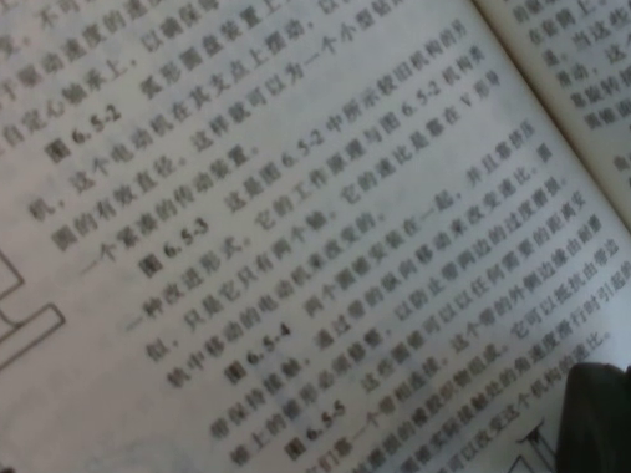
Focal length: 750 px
**Question:** Who is nearer to the camera, point (537, 232) or point (90, 430)? Answer in a sentence.
**Answer:** It's point (90, 430).

**Question:** please estimate depth for point (128, 364)
Measure in millimetres. A rough figure will do. Tell me briefly.
**Answer:** 98 mm, roughly.

**Question:** What depth does the camera see point (600, 433) at, in millimetres? A rough figure will do. Answer in a sentence.
**Answer:** It's about 92 mm away.

